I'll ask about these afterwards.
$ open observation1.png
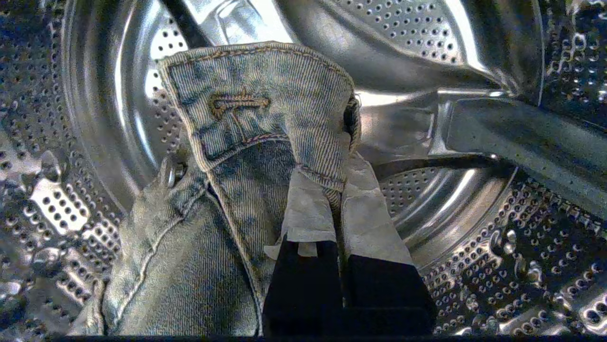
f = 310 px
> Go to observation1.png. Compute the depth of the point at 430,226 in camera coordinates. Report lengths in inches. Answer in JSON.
{"value_in": 18.5}
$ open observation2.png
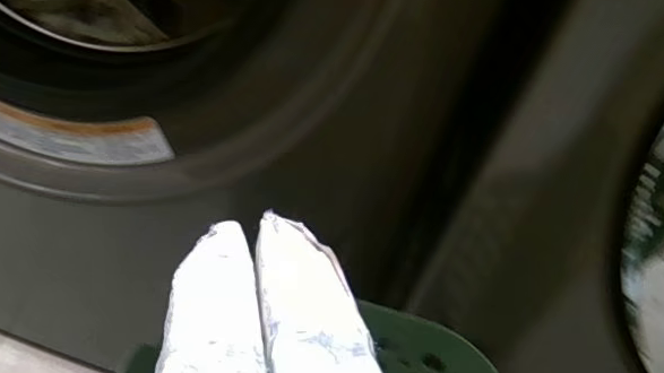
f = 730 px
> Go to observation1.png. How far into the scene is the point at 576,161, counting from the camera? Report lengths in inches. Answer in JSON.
{"value_in": 12.9}
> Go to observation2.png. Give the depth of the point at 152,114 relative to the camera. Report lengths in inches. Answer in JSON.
{"value_in": 24.0}
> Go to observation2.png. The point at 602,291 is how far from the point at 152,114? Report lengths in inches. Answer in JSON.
{"value_in": 14.5}
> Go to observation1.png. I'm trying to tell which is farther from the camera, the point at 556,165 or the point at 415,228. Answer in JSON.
{"value": "point at 415,228"}
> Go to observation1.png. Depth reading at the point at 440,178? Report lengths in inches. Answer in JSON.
{"value_in": 18.3}
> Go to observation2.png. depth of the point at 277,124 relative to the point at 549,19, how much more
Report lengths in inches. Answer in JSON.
{"value_in": 3.9}
